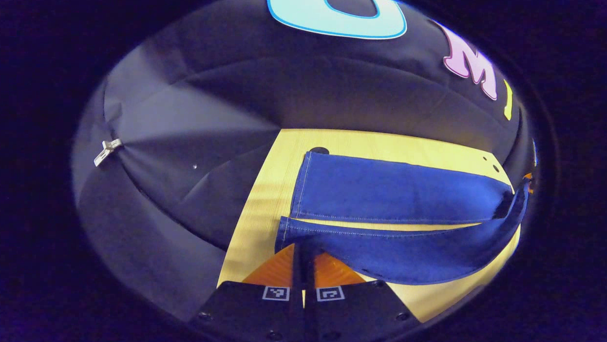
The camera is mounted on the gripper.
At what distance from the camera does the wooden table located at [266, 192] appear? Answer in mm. 334 mm
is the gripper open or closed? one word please open
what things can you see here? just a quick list blue fabric, light wooden surface, dark cloth, colorful letters, clip, gripper fingers
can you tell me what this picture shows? a fisheye view of a gripper with orange fingers over blue stitched fabric on a light wooden surface, with dark cloth and colorful letters behind it.
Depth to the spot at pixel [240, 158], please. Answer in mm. 536 mm
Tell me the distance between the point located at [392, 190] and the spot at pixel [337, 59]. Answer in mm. 346 mm
